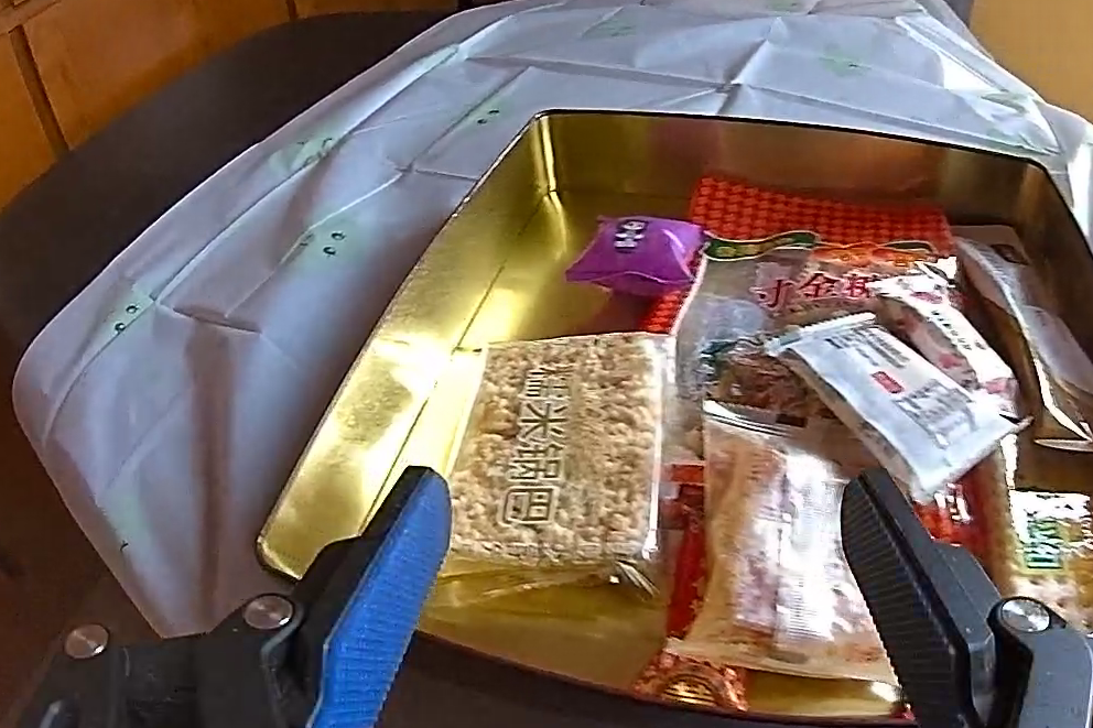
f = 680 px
Suppose the purple candy at (639, 247) gets carried past the white sachet at (904, 397) to its far side. Would it go left or right across the image? Right.
Were the white sachet at (904, 397) and the purple candy at (639, 247) swapped, would the camera then see the white sachet at (904, 397) to the left or right of the purple candy at (639, 247)? Left.
If the image were displayed upside down on a monitor, which of the puffed-rice bar or the purple candy at (639, 247) would a viewer see further up the screen? The puffed-rice bar.
If the robot must leave behind whichever item appears nearer the bottom of the photo, which of the white sachet at (904, 397) or the purple candy at (639, 247) does it take? The purple candy.
